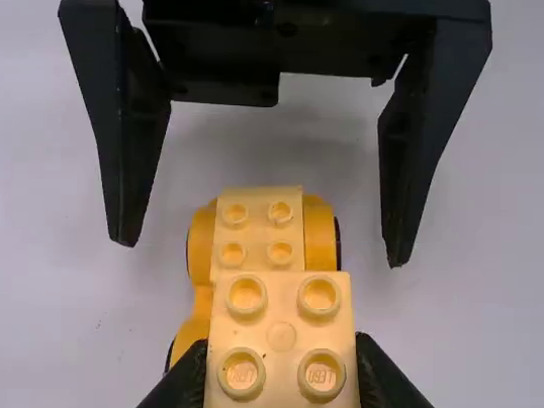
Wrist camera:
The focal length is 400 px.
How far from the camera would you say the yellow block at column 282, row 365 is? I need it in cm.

8.2cm

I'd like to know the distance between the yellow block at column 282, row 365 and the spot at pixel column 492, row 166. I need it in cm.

17.2cm

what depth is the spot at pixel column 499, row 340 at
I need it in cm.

15.1cm

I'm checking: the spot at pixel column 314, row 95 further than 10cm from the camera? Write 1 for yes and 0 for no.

1

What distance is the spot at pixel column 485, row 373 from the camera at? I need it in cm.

14.5cm

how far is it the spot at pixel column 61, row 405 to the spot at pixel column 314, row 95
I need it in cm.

19.9cm

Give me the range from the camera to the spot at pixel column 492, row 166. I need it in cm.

20.1cm

